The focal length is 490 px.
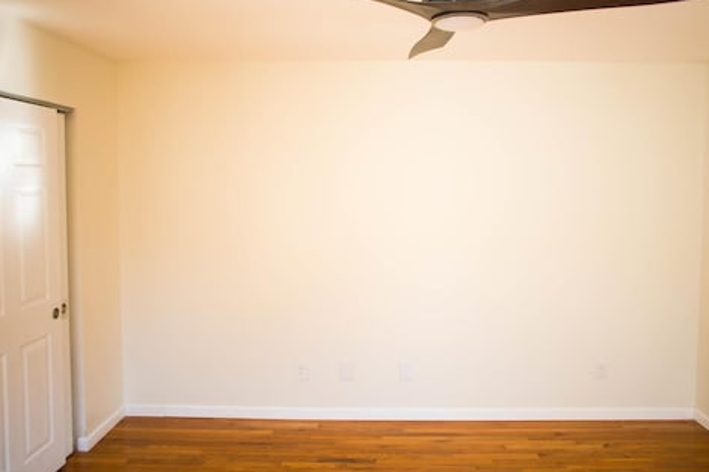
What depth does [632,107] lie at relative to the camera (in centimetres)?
319

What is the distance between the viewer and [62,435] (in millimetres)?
2924

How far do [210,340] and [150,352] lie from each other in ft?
1.42

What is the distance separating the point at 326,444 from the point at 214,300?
47.1 inches

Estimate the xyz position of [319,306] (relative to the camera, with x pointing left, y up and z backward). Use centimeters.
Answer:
(24, -48, -340)

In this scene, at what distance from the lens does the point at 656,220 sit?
3252 mm

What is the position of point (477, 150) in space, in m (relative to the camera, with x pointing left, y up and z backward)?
(-0.84, 0.59, -3.27)

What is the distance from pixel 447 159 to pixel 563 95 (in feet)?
2.92

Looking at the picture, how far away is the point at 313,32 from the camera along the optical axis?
8.48 feet

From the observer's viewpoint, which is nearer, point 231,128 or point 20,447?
point 20,447

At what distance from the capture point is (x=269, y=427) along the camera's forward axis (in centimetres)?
337

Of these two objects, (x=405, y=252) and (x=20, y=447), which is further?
(x=405, y=252)

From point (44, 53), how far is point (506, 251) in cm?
298

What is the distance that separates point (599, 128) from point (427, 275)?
1529 mm

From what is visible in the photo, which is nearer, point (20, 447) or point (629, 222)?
point (20, 447)

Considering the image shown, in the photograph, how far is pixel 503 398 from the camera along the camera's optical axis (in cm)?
341

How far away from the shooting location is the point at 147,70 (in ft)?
10.8

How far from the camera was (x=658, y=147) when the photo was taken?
3.20 m

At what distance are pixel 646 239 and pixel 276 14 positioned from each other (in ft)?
9.10

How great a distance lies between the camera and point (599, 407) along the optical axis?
3.39 metres

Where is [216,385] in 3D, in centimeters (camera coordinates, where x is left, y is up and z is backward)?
(95, -103, -350)
